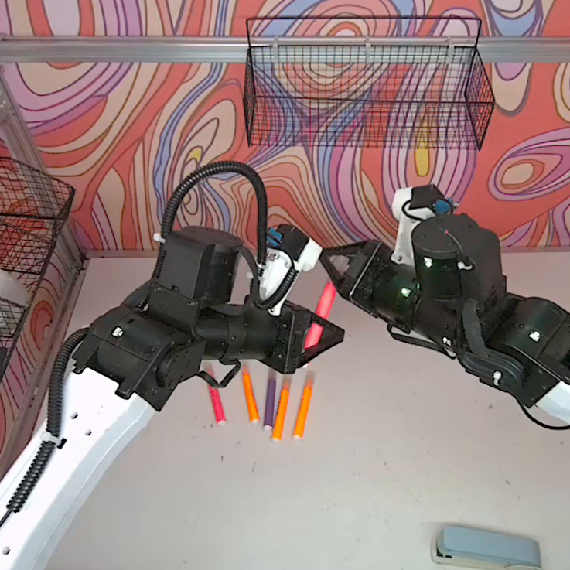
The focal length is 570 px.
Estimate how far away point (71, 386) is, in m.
0.446
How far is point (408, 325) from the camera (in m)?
0.550
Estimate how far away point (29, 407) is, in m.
1.037
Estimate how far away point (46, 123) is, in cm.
102.6
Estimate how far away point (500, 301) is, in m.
0.503
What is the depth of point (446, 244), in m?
0.463
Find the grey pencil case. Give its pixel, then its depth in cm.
(482, 547), 79.9 cm
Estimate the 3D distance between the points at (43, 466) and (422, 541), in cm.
61.0
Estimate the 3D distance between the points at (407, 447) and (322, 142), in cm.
58.9
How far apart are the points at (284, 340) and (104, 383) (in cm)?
18.3
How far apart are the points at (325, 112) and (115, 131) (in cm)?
39.0
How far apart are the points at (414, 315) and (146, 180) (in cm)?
78.9
